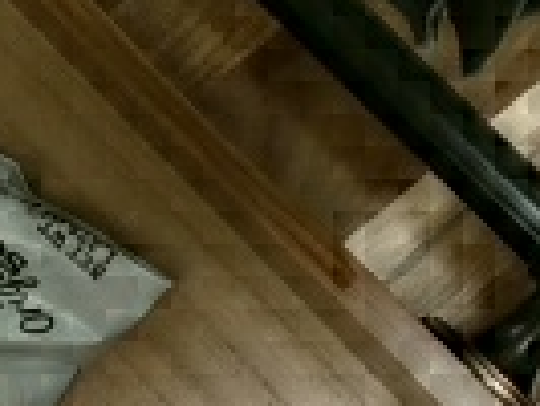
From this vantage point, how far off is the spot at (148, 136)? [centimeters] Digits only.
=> 42.2
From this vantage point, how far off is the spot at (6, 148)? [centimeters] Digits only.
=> 42.6
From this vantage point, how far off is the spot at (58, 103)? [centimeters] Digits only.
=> 42.9
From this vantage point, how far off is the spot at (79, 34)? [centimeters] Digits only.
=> 35.9
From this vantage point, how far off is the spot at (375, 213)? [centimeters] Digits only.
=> 43.5
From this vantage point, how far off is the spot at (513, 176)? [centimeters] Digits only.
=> 37.0
